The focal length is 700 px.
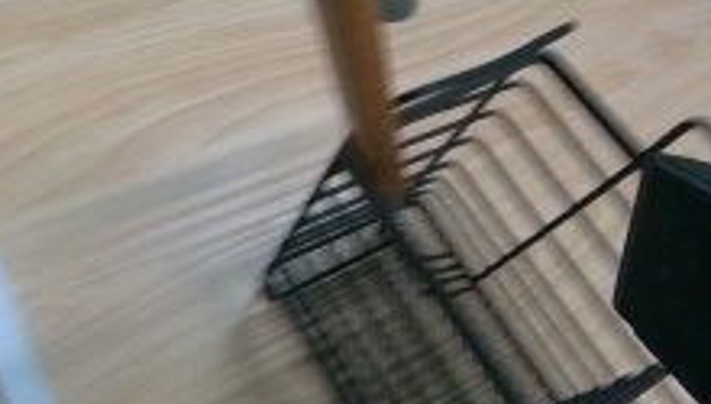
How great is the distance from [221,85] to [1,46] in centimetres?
10.7

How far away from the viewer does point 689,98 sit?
455mm

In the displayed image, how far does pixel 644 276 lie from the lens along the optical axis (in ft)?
0.323

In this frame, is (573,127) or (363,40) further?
(573,127)

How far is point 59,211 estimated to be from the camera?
10.97 inches

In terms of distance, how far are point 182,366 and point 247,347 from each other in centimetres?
2.7

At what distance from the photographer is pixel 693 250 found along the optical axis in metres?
0.090

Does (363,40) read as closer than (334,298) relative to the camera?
Yes

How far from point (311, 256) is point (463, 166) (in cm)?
10.0

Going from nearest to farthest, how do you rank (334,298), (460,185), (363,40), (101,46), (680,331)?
1. (680,331)
2. (363,40)
3. (334,298)
4. (101,46)
5. (460,185)

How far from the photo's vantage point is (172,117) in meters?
0.321

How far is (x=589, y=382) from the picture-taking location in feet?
1.080

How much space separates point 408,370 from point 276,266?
0.234ft

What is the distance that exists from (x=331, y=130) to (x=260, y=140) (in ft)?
0.124

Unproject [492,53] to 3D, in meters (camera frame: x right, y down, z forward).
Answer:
(0.077, -0.086, 0.417)

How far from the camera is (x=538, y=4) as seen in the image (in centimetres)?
45.3

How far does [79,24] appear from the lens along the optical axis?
0.328m

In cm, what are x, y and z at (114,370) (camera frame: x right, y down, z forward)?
(-9.1, 6.4, 25.8)

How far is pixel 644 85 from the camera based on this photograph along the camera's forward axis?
448mm

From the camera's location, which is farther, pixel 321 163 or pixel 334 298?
pixel 321 163

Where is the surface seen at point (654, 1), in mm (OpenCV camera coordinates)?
(195, -134, 496)

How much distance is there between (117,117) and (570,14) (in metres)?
0.294

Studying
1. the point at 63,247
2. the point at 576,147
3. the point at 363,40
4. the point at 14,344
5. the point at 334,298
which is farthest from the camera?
the point at 576,147
